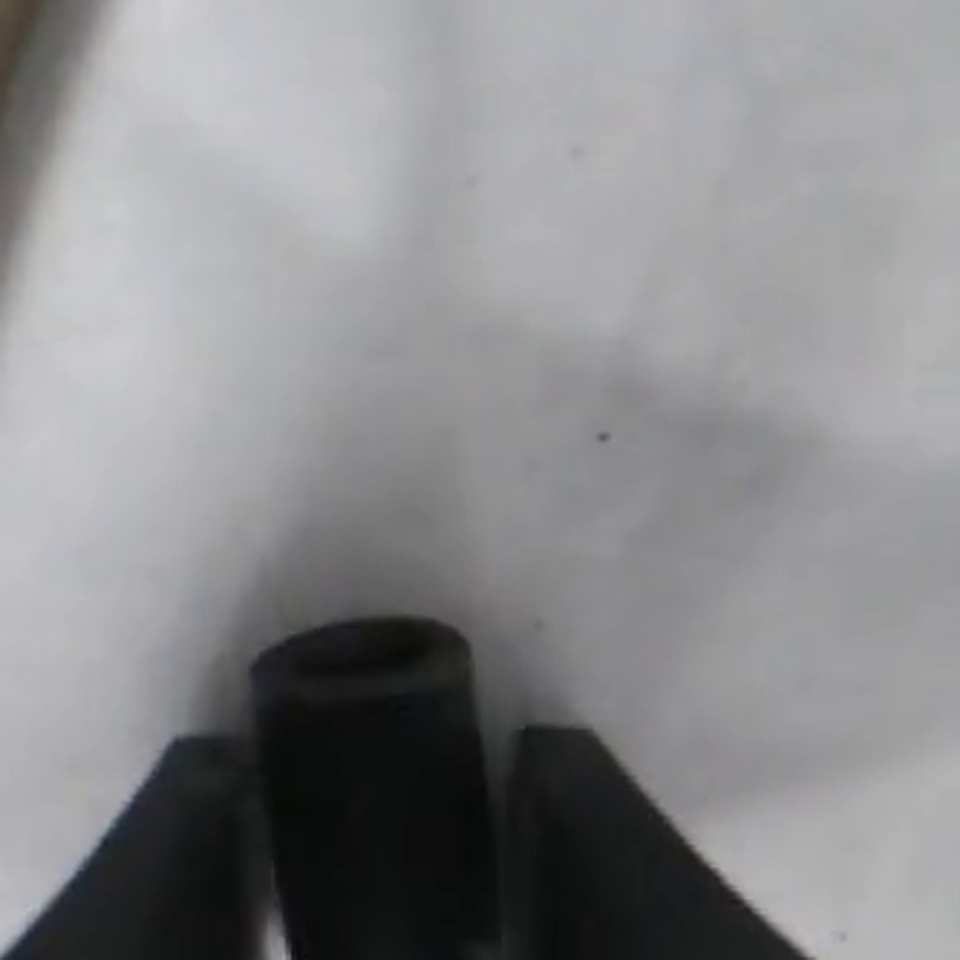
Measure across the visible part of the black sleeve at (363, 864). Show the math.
True size ≈ 1.7 cm
Edge pixels: (273, 877), (493, 847)
Size in the image = √((493 − 273)² + (877 − 847)²) = 222 px
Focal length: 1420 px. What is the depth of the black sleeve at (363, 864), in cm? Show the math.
Depth = focal length × true size / size in the image = 1420 × 1.7 / 222 = 10.9 cm
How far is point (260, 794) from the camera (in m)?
0.112
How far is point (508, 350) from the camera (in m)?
0.121
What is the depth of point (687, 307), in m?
0.119
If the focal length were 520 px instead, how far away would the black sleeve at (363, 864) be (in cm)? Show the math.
Depth = focal length × true size / size in the image = 520 × 1.7 / 222 = 4.0 cm
